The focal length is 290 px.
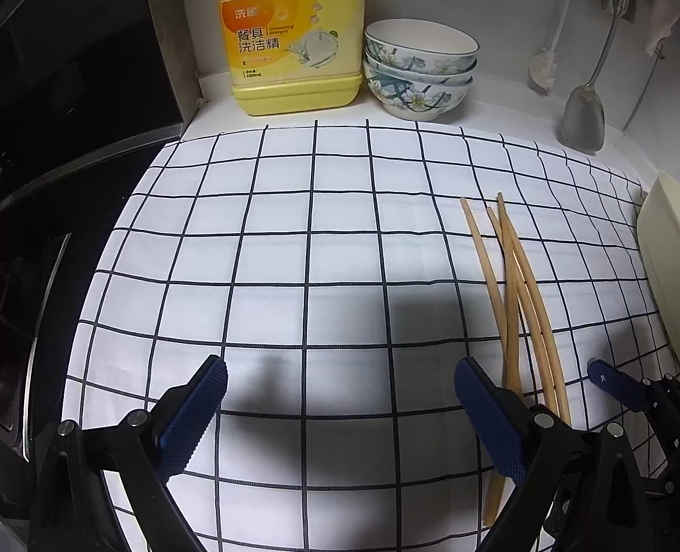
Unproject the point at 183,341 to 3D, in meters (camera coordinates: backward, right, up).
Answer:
(-0.152, -0.093, -0.039)

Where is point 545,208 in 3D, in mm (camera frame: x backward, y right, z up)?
(-214, 189, 63)

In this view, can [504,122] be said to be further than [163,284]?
Yes

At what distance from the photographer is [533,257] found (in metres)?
0.19

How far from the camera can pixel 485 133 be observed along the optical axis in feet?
0.79

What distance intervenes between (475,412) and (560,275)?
0.17m

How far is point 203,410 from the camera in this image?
0.272 ft

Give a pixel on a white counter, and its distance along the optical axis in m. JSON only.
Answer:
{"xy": [493, 113], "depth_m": 0.305}

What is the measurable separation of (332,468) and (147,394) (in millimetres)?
112

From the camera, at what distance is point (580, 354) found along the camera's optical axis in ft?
0.49

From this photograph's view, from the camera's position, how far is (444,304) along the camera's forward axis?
6.59 inches

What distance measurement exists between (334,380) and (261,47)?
27.9 centimetres

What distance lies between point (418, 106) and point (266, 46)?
0.514 ft

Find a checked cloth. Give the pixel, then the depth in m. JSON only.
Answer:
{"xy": [294, 264], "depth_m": 0.180}

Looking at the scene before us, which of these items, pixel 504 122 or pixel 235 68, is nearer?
pixel 235 68

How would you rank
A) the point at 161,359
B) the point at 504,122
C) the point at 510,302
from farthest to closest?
1. the point at 504,122
2. the point at 510,302
3. the point at 161,359

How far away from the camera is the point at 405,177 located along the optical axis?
0.720 ft

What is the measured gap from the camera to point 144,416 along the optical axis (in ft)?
0.20

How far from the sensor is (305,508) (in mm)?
110
